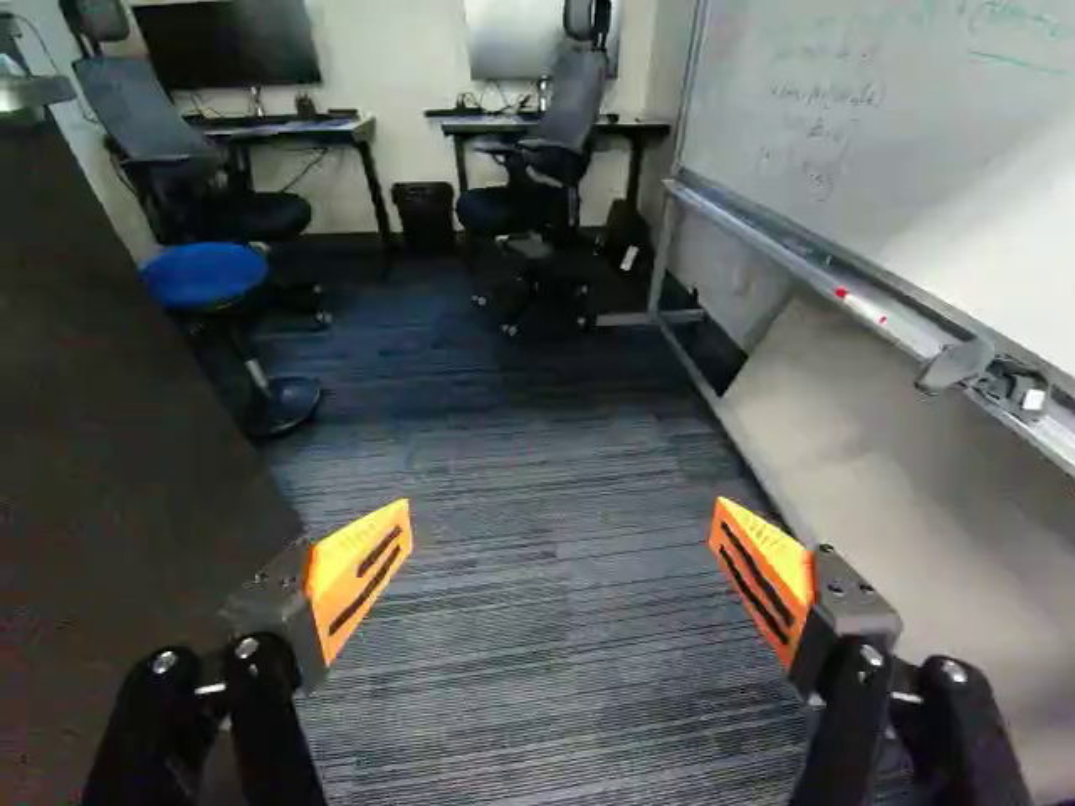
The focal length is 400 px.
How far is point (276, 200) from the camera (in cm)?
175.9
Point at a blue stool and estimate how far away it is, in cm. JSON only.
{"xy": [207, 284], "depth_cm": 103.2}
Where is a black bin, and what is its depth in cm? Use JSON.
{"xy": [424, 202], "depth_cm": 250.6}
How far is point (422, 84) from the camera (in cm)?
228.3
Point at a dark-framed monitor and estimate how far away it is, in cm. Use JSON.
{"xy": [241, 42], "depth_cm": 194.5}
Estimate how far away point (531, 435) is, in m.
1.410
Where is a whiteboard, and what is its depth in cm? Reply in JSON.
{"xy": [904, 126], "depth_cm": 64.9}
